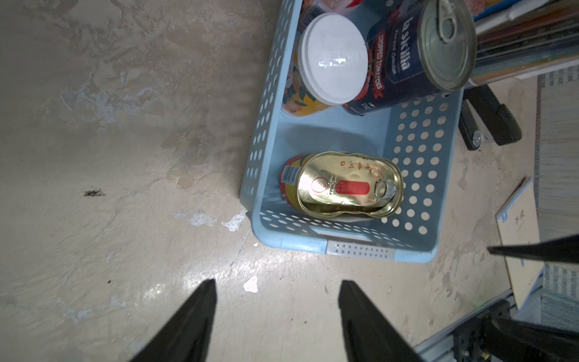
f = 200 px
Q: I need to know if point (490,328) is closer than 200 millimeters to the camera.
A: no
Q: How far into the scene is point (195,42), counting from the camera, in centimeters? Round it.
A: 19 centimeters from the camera.
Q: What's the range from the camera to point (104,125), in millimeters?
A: Looks like 167 millimeters.
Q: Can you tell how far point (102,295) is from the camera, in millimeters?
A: 170 millimeters or so.
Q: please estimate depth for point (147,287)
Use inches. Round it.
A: I'd estimate 7 inches.
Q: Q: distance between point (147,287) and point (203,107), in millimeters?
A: Best guess: 163 millimeters.
